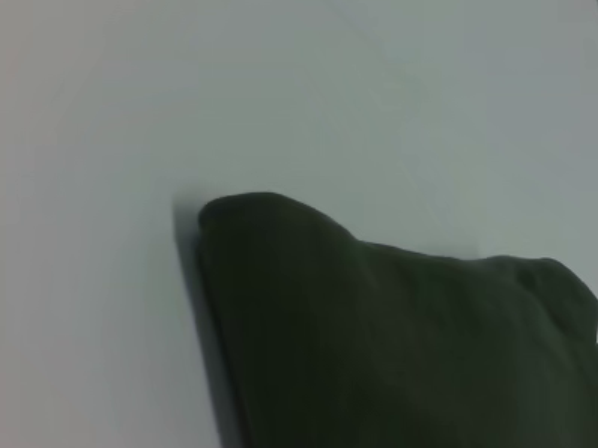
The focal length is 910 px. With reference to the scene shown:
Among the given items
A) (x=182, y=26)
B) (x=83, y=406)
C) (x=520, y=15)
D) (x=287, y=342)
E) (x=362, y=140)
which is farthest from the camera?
(x=520, y=15)

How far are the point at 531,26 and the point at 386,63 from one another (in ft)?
0.978

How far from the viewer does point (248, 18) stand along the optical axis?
29.8cm

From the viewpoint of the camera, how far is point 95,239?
0.645ft

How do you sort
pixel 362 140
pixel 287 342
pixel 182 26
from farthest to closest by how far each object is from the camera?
pixel 362 140 → pixel 182 26 → pixel 287 342

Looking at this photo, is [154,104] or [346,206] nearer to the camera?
[154,104]

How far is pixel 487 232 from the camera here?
40.0 cm

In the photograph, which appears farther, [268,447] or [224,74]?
[224,74]

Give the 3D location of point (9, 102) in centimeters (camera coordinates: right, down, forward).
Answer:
(-6.1, -2.6, 19.3)

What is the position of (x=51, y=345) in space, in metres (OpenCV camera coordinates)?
(-0.047, 0.023, 0.175)

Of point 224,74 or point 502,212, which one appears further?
point 502,212

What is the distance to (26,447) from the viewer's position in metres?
0.161

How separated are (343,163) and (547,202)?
0.221 metres

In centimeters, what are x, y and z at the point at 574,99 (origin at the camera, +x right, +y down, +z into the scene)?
(19.8, -8.9, 66.5)

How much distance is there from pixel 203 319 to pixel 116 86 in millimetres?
62

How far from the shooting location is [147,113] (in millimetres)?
232

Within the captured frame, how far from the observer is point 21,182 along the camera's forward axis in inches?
7.33

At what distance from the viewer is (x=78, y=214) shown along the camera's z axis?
0.641ft

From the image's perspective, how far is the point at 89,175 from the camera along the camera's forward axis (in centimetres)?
20.3

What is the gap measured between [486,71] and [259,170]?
277 mm

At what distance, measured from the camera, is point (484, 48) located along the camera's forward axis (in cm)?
52.4

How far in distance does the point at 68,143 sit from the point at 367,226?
0.130 meters
